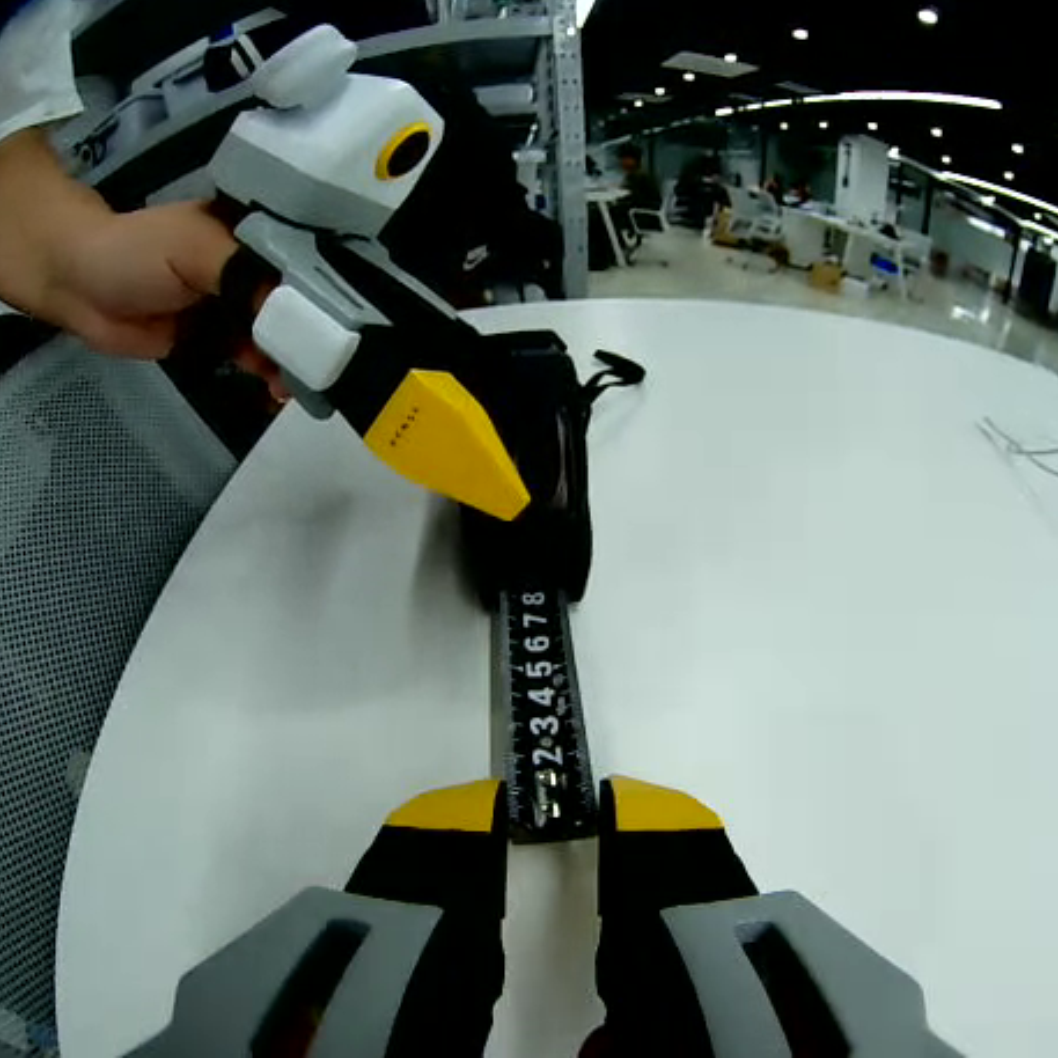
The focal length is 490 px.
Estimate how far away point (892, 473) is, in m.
0.24
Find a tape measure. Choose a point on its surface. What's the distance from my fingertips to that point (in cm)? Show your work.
Where the fingertips would meet: pixel (569, 758), depth: about 12.5 cm
Tape measure: pixel (545, 746), depth: about 12.0 cm
Ahead = object depth - fingertip depth = 12.0 - 12.5 = -0.5 cm
Right of the fingertips: about -0.7 cm
Down from the fingertips: about -0.6 cm
Distance = sqrt(ahead^2 + right^2 + down^2) = sqrt((-0.5)^2 + (-0.7)^2 + (-0.6)^2) = 1.0 cm
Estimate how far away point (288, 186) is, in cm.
10.3
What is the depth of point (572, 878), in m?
0.11
